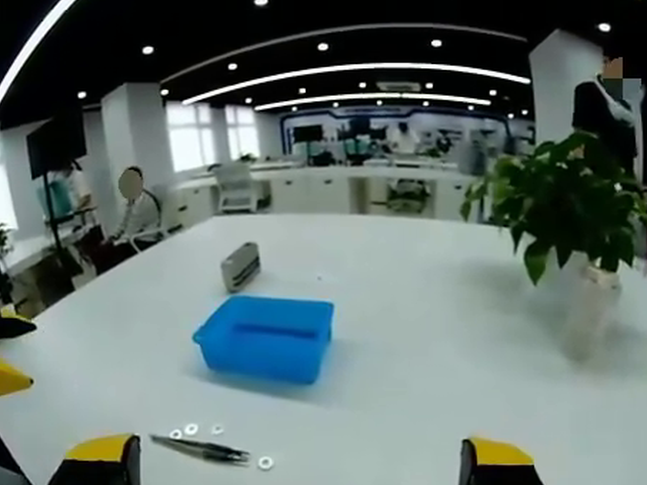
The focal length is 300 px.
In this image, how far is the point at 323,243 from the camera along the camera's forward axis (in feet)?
2.757

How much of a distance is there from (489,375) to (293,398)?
0.256 metres

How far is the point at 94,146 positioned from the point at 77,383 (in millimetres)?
5177

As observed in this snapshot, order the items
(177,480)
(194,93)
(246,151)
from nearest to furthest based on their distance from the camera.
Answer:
(177,480)
(194,93)
(246,151)

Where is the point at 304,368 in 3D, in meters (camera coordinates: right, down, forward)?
(-0.020, 0.146, 0.329)

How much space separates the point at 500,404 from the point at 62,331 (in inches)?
31.39

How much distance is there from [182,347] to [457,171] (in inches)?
133.69

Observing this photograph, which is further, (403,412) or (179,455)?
(403,412)

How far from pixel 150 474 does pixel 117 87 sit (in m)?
4.848

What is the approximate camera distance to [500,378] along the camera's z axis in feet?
1.041

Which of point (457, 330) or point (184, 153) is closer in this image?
point (457, 330)

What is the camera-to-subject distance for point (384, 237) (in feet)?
2.856

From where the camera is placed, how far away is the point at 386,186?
4.704m

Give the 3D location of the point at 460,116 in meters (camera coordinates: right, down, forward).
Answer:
(2.701, -2.591, 5.187)

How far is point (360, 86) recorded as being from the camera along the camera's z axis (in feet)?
17.930

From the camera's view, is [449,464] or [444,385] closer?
[449,464]

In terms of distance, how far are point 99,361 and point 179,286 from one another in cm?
28.0

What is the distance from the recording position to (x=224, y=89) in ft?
16.460

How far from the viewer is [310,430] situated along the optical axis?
270 millimetres

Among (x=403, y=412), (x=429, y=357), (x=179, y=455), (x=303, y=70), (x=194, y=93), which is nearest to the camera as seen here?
(x=179, y=455)

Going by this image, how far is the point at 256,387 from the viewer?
1.090ft

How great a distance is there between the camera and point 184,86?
4.769 meters

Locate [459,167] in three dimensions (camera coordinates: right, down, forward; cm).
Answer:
(152.6, -89.4, 311.6)
